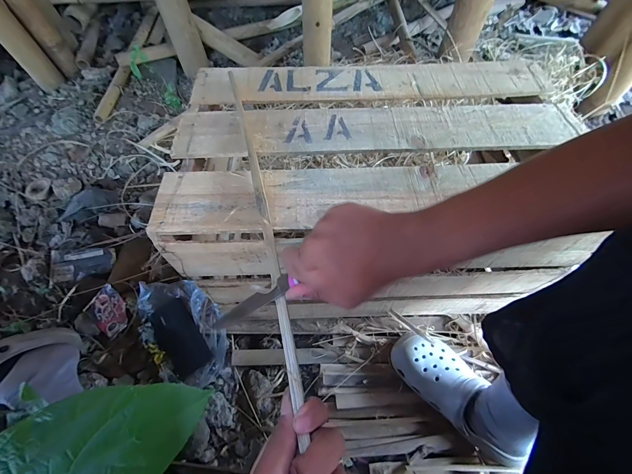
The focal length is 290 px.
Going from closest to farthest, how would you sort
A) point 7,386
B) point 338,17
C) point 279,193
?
point 279,193
point 7,386
point 338,17

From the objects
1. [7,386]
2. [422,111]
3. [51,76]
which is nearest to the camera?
[422,111]

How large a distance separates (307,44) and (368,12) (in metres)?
0.65

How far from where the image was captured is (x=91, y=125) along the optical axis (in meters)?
0.91

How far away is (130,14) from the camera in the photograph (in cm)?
117.9

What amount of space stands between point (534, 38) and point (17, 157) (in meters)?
1.91

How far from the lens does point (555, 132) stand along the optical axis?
1.367ft

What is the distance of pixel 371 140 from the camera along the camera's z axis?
405 millimetres

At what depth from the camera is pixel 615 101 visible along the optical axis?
0.99 meters

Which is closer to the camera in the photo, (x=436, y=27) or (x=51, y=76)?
(x=51, y=76)

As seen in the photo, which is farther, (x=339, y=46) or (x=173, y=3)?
(x=339, y=46)

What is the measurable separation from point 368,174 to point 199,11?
4.533ft

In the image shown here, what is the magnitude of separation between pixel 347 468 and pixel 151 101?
3.903 feet

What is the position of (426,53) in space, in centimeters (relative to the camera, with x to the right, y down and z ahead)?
(43.7, -72.5, 114.8)

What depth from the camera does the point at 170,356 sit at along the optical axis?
61.0 centimetres

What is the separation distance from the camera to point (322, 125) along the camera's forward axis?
425 mm

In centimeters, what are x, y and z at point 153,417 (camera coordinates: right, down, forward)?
(-16.6, 18.5, 28.8)

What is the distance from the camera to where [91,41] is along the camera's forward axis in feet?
3.55

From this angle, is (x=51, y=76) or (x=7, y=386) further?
(x=51, y=76)

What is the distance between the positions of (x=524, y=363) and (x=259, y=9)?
1.58 metres

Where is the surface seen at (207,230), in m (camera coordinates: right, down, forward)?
(-0.129, -0.008, 0.336)

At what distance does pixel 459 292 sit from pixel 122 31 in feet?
5.16

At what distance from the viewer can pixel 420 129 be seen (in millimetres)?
418
